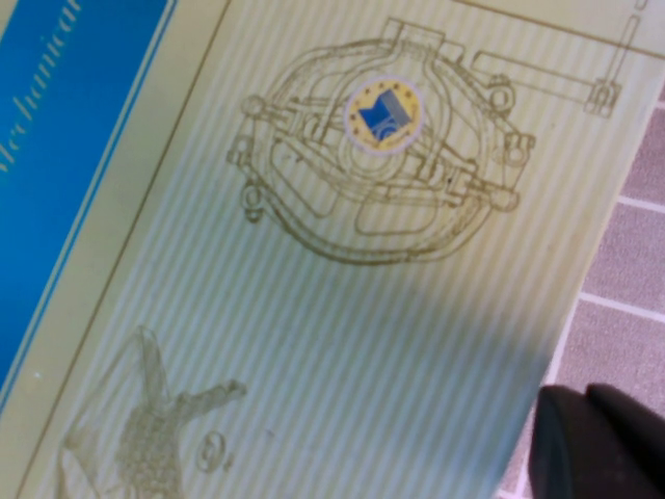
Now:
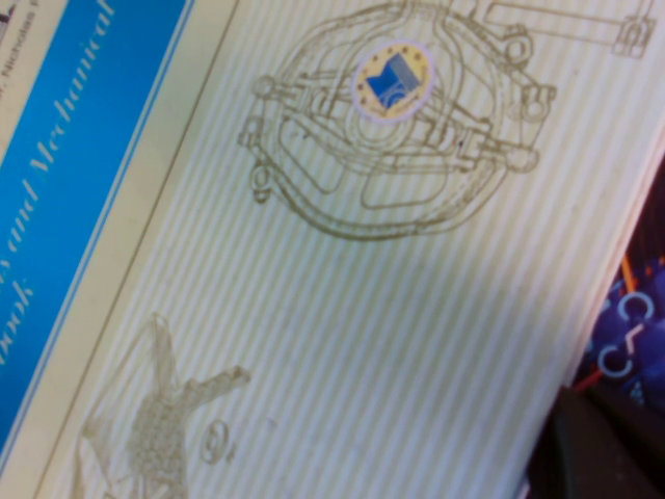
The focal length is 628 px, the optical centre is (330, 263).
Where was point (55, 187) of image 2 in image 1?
out of view
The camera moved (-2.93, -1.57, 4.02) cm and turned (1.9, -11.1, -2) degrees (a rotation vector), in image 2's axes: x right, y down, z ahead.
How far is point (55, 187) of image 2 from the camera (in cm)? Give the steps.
Match in image 1: out of view, so can't triangulate
Depth by eye ≈ 14.2 cm
